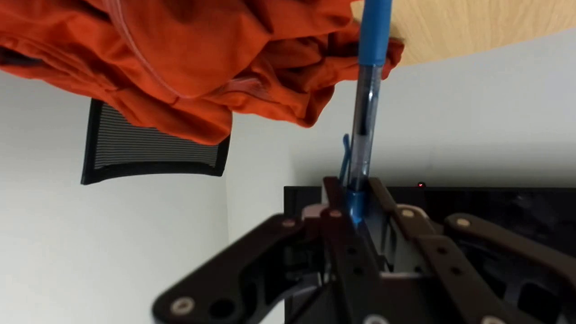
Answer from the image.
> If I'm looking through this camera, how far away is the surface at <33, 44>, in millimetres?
341 mm
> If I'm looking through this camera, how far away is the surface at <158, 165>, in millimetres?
962 mm
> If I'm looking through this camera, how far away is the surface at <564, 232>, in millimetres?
1017 mm
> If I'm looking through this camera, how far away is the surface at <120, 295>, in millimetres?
1408 mm
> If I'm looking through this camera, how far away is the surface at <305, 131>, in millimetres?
1443 mm
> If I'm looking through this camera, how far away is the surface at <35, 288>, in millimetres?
1173 mm
